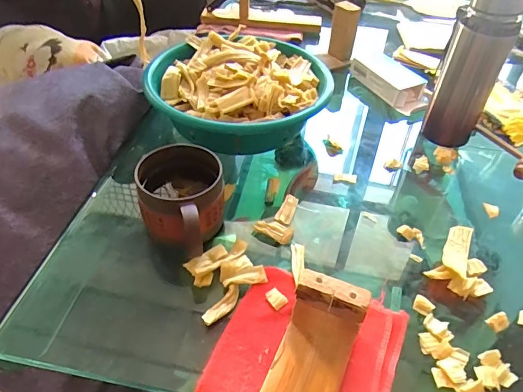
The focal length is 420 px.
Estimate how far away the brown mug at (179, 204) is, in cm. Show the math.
Edges: (189, 143), (189, 259)
Real size ≈ 13.1 cm
Size in the image = 259 - 143 = 116 px
Depth = focal length × real size / size in the image = 420 × 13.1 / 116 = 47.4 cm
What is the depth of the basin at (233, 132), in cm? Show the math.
Edges: (146, 99), (334, 88)
Real size ≈ 28.1 cm
Size in the image = √((334 - 146)² + (99 - 88)²) = 188 px
Depth = focal length × real size / size in the image = 420 × 28.1 / 188 = 62.8 cm
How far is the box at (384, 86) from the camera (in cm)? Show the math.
Edges: (354, 57), (426, 104)
Real size ≈ 15.3 cm
Size in the image = √((426 - 354)² + (104 - 57)²) = 86 px
Depth = focal length × real size / size in the image = 420 × 15.3 / 86 = 74.7 cm
